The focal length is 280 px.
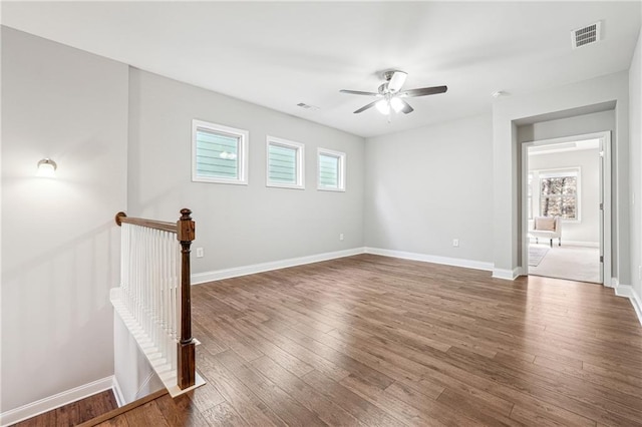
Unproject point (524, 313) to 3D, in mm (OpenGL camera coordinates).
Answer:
(2112, -1038, -2908)

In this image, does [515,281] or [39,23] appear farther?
[515,281]

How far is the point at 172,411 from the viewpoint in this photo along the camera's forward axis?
60.1 inches

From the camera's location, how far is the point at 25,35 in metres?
2.69

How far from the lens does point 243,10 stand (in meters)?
2.40

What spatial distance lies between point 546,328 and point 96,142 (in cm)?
487

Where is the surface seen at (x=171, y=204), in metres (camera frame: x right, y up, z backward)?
(-2.04, 0.12, -3.81)

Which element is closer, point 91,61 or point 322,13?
point 322,13

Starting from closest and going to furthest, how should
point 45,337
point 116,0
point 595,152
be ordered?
point 116,0 → point 45,337 → point 595,152

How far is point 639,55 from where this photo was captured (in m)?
2.71

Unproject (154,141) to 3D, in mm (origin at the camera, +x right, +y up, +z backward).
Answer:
(-2170, 938, -3656)

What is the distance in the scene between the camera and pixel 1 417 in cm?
248

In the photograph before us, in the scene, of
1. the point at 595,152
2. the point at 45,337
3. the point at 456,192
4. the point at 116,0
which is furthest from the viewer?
the point at 595,152

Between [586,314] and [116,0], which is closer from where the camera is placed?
[116,0]

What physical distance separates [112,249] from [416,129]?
18.2 feet

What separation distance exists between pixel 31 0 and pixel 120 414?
3182 mm

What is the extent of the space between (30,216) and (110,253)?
0.74 m

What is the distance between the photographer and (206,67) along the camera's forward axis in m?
3.42

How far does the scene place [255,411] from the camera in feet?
4.98

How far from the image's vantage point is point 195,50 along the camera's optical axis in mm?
3037

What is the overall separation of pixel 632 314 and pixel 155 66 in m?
5.92

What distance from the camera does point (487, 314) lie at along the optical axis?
2877 millimetres

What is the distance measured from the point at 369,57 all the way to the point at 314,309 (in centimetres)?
283
